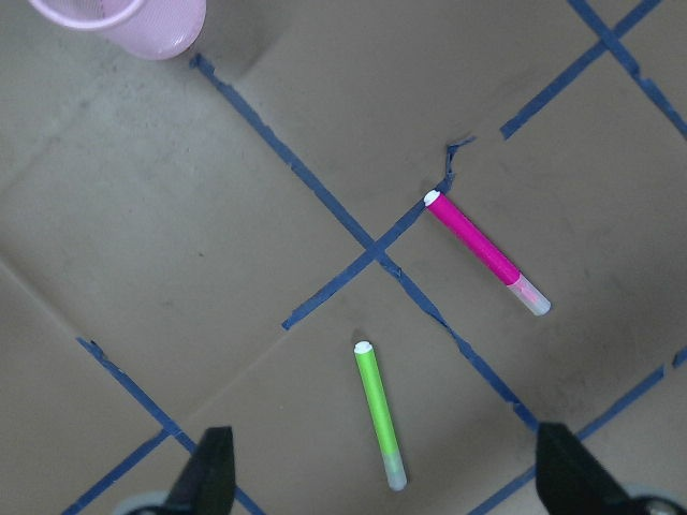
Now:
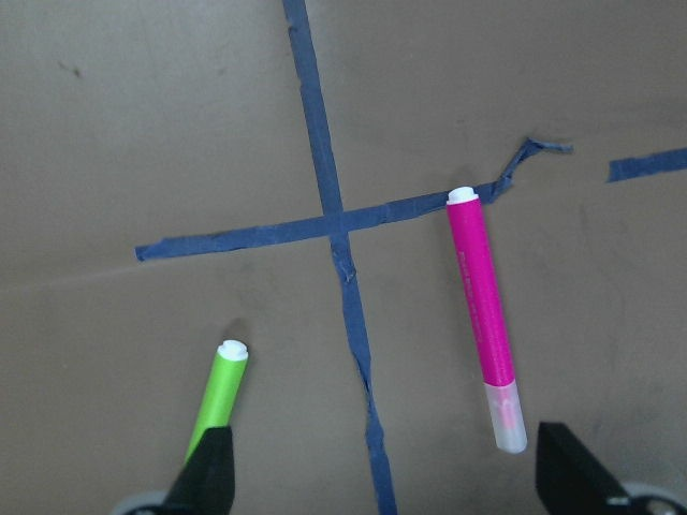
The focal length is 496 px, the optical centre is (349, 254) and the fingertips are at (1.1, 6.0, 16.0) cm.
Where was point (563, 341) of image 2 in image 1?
[536, 237]
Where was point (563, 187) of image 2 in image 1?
[482, 158]
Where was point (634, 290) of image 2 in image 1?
[558, 186]
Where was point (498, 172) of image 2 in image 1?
[443, 172]
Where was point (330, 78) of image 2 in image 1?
[326, 179]
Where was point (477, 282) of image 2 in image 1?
[467, 235]
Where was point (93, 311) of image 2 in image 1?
[279, 370]
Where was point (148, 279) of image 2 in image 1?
[297, 336]
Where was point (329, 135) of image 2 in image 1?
[343, 208]
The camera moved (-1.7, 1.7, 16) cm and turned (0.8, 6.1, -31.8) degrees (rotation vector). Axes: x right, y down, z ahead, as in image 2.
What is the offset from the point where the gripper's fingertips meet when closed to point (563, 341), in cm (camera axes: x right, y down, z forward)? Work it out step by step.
In image 1: (536, 237)
Lens distortion: small
Without the rotation = (536, 237) rotated by (-0.8, -6.1, 31.8) degrees = (460, 328)
Shift in x = 460 - 563 = -103 px
Pixels from centre = 460 - 349 = 111 px
Depth = (focal length · move right - pixels from centre · move ahead) / shift = (496 · (-1.7) - 111 · 16) / (-103) = (-843.2 - 1776) / (-103) = -2619.2 / (-103) = 25.4 cm
Right of the camera = (x - centre x) · depth / focal length = (563 - 349) · 25.4 / 496 = 11.0 cm
Down from the camera = (y - centre y) · depth / focal length = (341 - 254) · 25.4 / 496 = 4.5 cm
From the fingertips = (right, down, depth) - fingertips = (11.0, 4.5, 25.4) - (1.1, 6.0, 16.0) = (9.9, -1.5, 9.4) cm
Between the fingers? no
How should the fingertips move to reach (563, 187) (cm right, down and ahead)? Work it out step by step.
In image 1: (482, 158)
Lens distortion: small
Without the rotation = (482, 158) rotated by (-0.8, -6.1, 31.8) degrees = (457, 235)
Shift in x = 457 - 563 = -106 px
Pixels from centre = 457 - 349 = 108 px
Depth = (focal length · move right - pixels from centre · move ahead) / shift = (496 · (-1.7) - 108 · 16) / (-106) = (-843.2 - 1728) / (-106) = -2571.2 / (-106) = 24.3 cm
Right of the camera = (x - centre x) · depth / focal length = (563 - 349) · 24.3 / 496 = 10.5 cm
Down from the camera = (y - centre y) · depth / focal length = (187 - 254) · 24.3 / 496 = -3.3 cm
From the fingertips = (right, down, depth) - fingertips = (10.5, -3.3, 24.3) - (1.1, 6.0, 16.0) = (9.4, -9.3, 8.3) cm
Between the fingers? no
